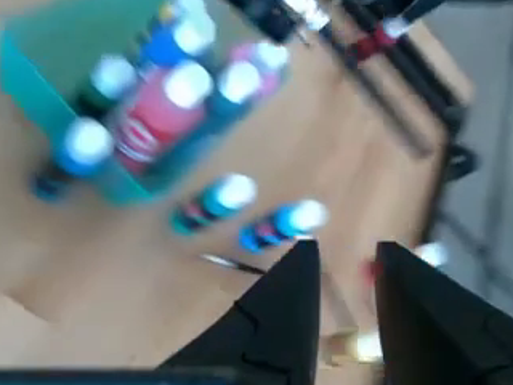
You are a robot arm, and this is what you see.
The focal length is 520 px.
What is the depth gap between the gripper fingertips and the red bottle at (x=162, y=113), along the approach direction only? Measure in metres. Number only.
0.281

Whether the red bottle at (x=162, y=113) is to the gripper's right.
No

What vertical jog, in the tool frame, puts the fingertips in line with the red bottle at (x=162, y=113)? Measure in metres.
down 0.037

